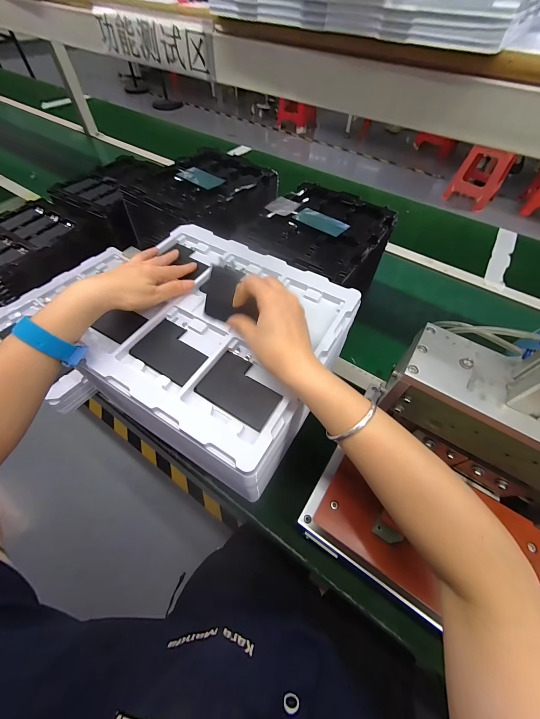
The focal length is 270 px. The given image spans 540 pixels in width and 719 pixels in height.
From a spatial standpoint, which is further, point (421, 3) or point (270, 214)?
point (270, 214)

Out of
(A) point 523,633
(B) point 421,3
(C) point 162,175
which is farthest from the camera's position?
(C) point 162,175

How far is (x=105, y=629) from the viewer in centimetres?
22.2

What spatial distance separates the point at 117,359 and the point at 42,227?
23.12 inches

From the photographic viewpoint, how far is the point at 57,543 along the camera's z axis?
105.5 centimetres

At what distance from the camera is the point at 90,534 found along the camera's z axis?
1.106 metres

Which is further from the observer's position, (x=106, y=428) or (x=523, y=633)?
(x=106, y=428)

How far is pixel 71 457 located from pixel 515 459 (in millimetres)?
1334

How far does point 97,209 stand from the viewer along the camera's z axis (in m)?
0.664

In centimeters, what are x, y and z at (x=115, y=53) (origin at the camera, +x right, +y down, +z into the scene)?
(-21.7, -42.8, 38.5)

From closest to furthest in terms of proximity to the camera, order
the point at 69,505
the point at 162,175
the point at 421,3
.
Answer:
1. the point at 421,3
2. the point at 162,175
3. the point at 69,505

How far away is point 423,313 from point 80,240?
2.705 feet

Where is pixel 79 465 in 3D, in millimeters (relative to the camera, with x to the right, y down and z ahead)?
(-761, 426, 1099)

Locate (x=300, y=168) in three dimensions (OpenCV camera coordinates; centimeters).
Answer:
(11.0, -67.9, 97.5)

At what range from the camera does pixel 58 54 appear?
96.9 cm

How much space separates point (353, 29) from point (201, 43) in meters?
0.192

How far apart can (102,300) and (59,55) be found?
4.400 ft

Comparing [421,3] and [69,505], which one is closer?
[421,3]

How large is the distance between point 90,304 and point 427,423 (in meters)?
0.383

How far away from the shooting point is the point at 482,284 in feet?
2.235

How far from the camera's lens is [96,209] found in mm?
664

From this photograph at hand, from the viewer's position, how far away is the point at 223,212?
1.804 feet

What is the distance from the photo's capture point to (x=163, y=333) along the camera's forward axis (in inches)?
13.78
